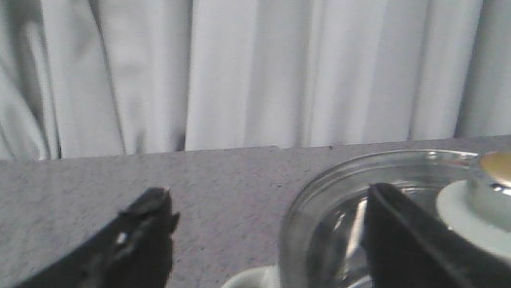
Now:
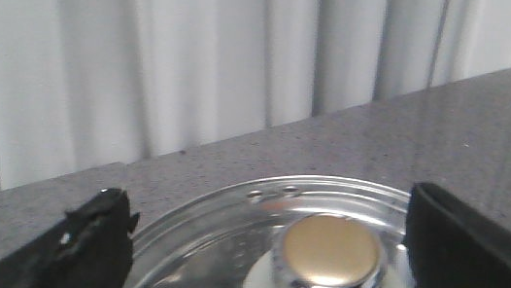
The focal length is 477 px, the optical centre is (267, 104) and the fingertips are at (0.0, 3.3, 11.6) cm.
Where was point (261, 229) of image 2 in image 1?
[433, 187]
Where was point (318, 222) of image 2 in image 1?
[507, 157]
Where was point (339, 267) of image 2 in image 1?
out of view
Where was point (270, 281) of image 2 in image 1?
[461, 196]
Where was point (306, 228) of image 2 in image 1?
[499, 158]
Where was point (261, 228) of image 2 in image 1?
[433, 186]
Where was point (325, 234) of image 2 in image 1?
out of view
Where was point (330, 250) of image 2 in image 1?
out of view
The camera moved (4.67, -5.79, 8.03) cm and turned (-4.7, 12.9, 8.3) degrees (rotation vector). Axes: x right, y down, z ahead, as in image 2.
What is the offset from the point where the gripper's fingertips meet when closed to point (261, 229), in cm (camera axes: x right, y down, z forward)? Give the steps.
In image 1: (433, 187)
Lens distortion: small
Without the rotation = (433, 187) rotated by (4.7, -12.9, -8.3) degrees = (326, 128)
Disparity in y = 128 - 229 = -101 px
Pixels from centre = 128 - 104 = 24 px
Depth = (focal length × move down - pixels from centre × move ahead) / disparity = (477 × (-5.79) - 24 × 8.03) / (-101) = (-2761.83 - 192.72) / (-101) = -2954.55 / (-101) = 29.3 cm
Right of the camera = (x - centre x) × depth / focal length = (261 - 267) × 29.3 / 477 = -0.4 cm
Down from the camera = (y - centre y) × depth / focal length = (229 - 104) × 29.3 / 477 = 7.7 cm
From the fingertips = (right, down, depth) - fingertips = (-0.4, 7.7, 29.3) - (0.0, 3.3, 11.6) = (-0.4, 4.4, 17.7) cm
Between the fingers? no
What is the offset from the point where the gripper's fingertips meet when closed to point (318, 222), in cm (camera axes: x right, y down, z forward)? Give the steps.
In image 1: (507, 157)
Lens distortion: small
Without the rotation = (507, 157) rotated by (4.7, -12.9, -8.3) degrees = (386, 90)
Disparity in y = 90 - 222 = -132 px
Pixels from centre = 90 - 104 = -14 px
Depth = (focal length × move down - pixels from centre × move ahead) / disparity = (477 × (-5.79) - (-14) × 8.03) / (-132) = (-2761.83 - (-112.42)) / (-132) = -2649.41 / (-132) = 20.1 cm
Right of the camera = (x - centre x) × depth / focal length = (318 - 267) × 20.1 / 477 = 2.1 cm
Down from the camera = (y - centre y) × depth / focal length = (222 - 104) × 20.1 / 477 = 5.0 cm
From the fingertips = (right, down, depth) - fingertips = (2.1, 5.0, 20.1) - (0.0, 3.3, 11.6) = (2.1, 1.7, 8.5) cm
Between the fingers? no
